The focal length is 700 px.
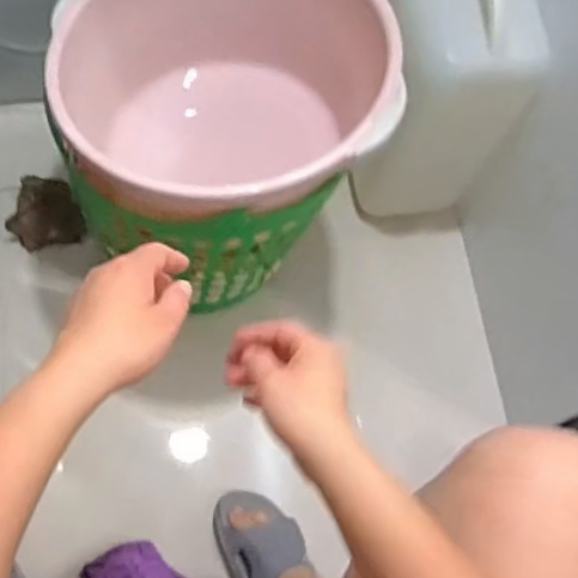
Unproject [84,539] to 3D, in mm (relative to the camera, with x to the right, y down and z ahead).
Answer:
(-264, 323, 837)

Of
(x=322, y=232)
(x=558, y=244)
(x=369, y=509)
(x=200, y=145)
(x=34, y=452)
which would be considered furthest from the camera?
(x=322, y=232)

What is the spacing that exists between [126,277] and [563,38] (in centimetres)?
74.0

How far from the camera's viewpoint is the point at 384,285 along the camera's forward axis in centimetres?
112.9

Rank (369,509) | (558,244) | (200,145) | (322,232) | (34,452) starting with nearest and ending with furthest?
(34,452) < (369,509) < (200,145) < (558,244) < (322,232)

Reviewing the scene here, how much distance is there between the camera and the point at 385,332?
3.641ft

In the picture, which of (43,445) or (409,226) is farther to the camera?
(409,226)

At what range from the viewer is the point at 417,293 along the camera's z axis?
3.735 ft

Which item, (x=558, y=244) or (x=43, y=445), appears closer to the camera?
(x=43, y=445)

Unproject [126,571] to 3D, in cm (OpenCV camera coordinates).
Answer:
(-19.7, 34.6, 79.2)

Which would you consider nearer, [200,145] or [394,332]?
[200,145]

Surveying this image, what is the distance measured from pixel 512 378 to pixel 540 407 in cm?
7.2

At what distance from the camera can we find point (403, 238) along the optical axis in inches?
45.58

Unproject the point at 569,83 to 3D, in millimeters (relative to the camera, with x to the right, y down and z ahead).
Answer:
(317, -224, 987)

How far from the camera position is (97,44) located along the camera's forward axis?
0.82 meters

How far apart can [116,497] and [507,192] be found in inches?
27.10

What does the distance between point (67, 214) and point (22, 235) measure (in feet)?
0.24

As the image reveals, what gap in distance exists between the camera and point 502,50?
2.973 ft

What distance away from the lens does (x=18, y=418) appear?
1.193 ft

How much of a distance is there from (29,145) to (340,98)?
1.663 ft

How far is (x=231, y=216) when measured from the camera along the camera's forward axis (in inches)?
30.29

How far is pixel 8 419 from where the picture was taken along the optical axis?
364 mm

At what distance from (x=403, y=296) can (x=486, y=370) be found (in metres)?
0.16
